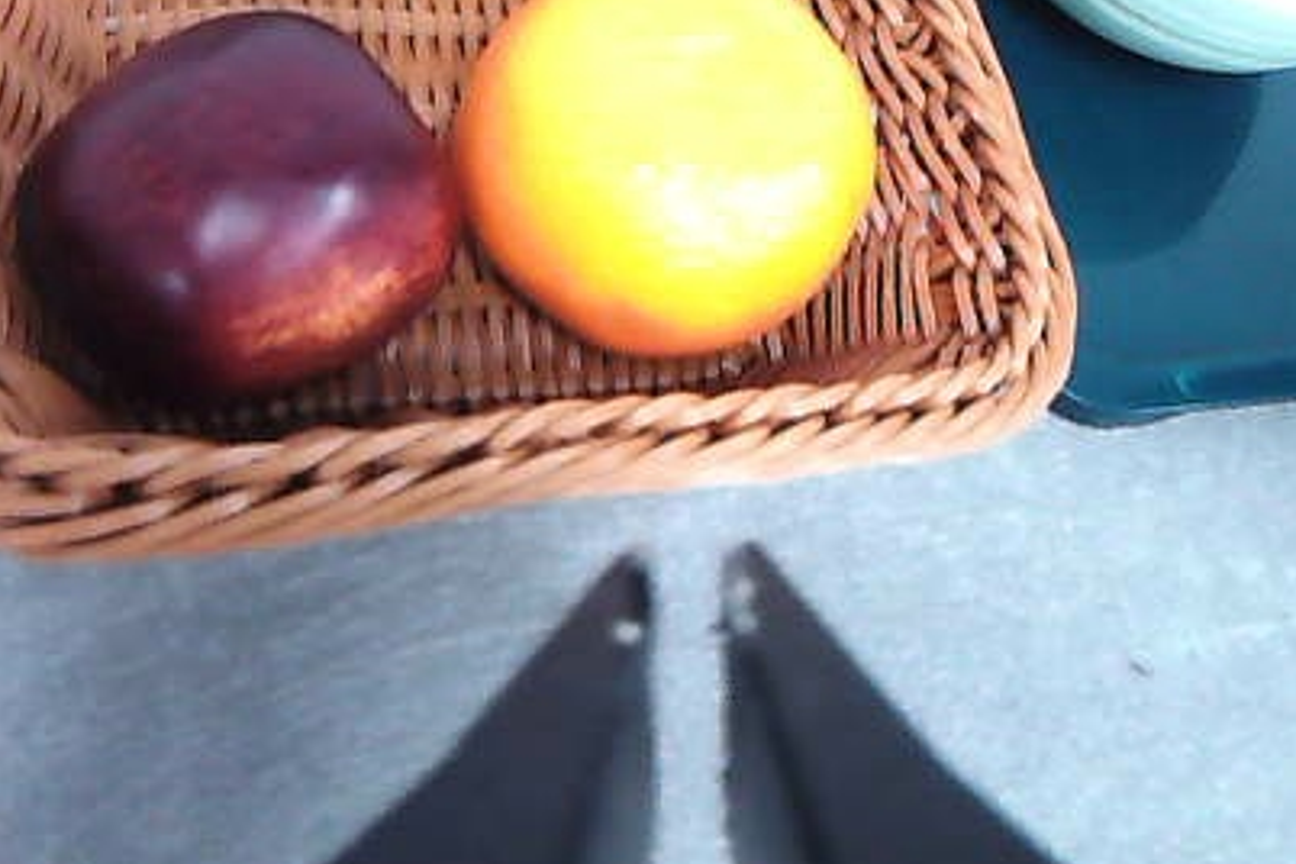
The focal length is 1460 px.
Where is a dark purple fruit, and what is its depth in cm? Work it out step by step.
Location: (236, 211)
Endpoints: (77, 340), (397, 90)
Size in the image = sqrt((397 - 77)**2 + (340 - 90)**2) = 406 px
Physical size ~ 6.2 cm
Depth = focal length * physical size / size in the image = 1460 * 6.2 / 406 = 22.3 cm
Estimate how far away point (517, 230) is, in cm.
25.1
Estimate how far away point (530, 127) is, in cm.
24.8
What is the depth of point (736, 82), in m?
0.253
